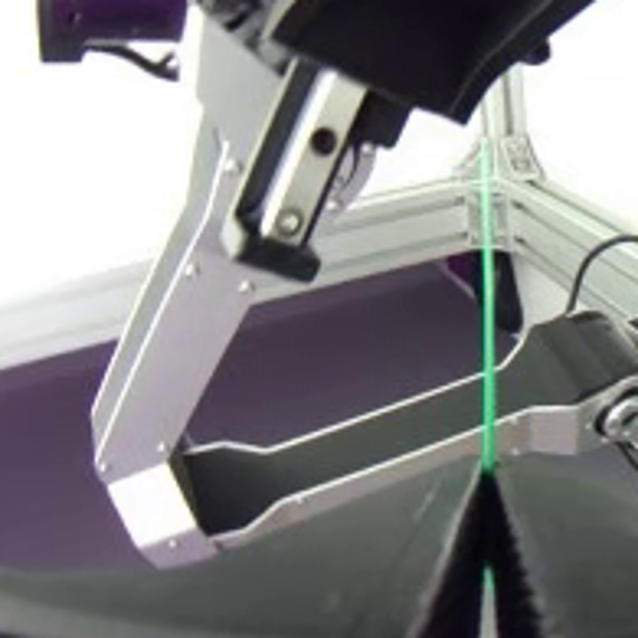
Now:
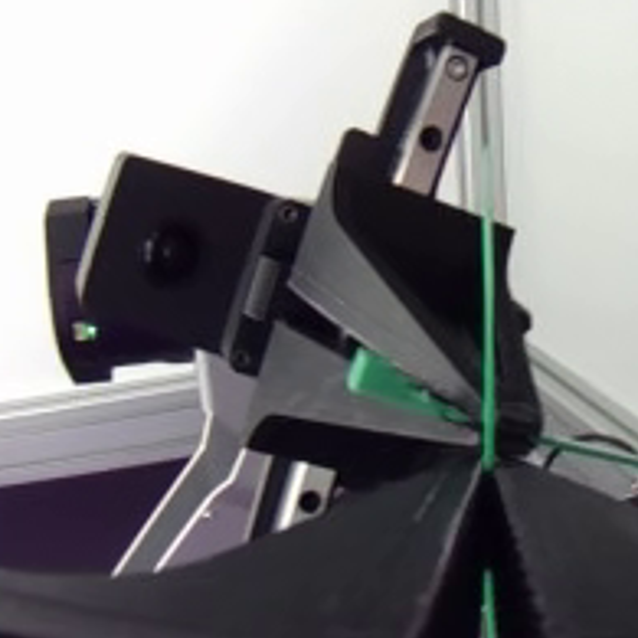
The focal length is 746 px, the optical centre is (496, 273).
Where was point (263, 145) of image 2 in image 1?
out of view
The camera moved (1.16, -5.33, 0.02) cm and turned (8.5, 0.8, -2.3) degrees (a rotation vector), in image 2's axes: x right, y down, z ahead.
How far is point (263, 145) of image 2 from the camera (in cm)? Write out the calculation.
Match in image 1: out of view, so can't triangulate
Depth ~ 70.5 cm
